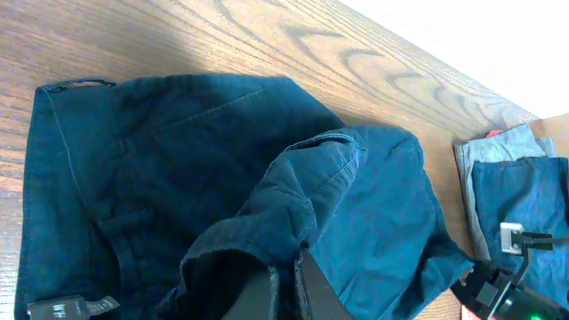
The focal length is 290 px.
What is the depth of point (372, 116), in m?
0.454
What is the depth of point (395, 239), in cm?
41.0
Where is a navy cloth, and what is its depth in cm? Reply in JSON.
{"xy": [204, 172], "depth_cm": 29.5}
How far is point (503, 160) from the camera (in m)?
0.610
